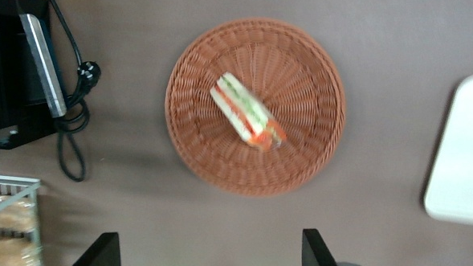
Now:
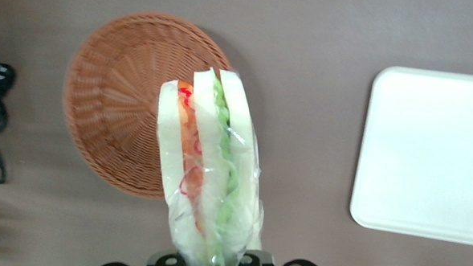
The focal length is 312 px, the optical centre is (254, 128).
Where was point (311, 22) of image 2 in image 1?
[404, 32]
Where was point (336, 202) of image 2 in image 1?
[411, 195]
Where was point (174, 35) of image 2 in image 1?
[279, 41]
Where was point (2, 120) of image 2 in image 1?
[84, 119]
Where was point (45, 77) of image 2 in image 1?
[131, 76]
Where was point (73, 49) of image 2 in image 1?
[164, 48]
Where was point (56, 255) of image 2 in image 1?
[134, 249]
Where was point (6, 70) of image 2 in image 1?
[92, 68]
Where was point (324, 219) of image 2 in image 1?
[398, 210]
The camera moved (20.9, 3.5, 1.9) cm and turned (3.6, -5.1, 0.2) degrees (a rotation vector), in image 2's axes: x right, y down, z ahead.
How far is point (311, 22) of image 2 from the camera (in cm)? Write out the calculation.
Match in image 1: (404, 32)
Lens distortion: small
Without the rotation = (404, 32) rotated by (-3.6, 5.1, -0.2) degrees = (436, 48)
Parallax in x = 436 - 311 = 125 px
Pixels from centre = 436 - 254 = 182 px
Depth = (focal length · move right - pixels from centre · move ahead) / parallax = (312 · 20.9 - 182 · 1.9) / 125 = (6520.8 - 345.8) / 125 = 6175 / 125 = 49.4 cm
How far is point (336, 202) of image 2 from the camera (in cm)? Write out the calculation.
Match in image 1: (411, 195)
Lens distortion: small
Without the rotation = (411, 195) rotated by (-3.6, 5.1, -0.2) degrees = (451, 219)
Parallax in x = 451 - 336 = 115 px
Pixels from centre = 451 - 254 = 197 px
Depth = (focal length · move right - pixels from centre · move ahead) / parallax = (312 · 20.9 - 197 · 1.9) / 115 = (6520.8 - 374.3) / 115 = 6146.5 / 115 = 53.4 cm
